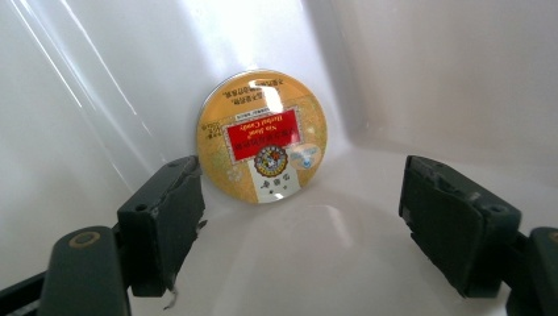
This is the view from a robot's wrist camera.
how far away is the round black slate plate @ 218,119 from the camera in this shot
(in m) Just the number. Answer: can't see any round black slate plate
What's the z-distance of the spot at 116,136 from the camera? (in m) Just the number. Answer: 0.151
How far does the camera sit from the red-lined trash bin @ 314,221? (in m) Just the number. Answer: not found
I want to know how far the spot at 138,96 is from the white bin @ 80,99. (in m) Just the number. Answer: 0.027
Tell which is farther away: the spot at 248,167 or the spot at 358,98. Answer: spot at 358,98
